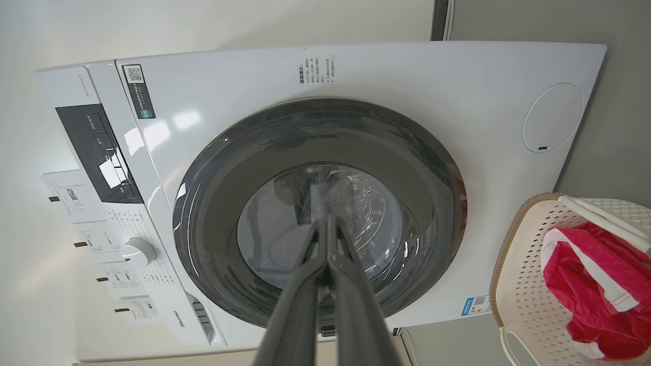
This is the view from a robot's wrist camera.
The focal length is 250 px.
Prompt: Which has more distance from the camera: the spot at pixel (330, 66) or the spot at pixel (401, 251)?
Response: the spot at pixel (401, 251)

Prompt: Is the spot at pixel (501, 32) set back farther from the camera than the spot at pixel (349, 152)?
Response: yes

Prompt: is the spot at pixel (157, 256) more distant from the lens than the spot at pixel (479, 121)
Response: yes

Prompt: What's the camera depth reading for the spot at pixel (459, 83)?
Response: ~0.352 meters

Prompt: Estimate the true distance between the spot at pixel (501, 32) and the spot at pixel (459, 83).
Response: ~0.390 meters

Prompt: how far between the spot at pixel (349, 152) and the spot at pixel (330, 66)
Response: ~0.117 meters

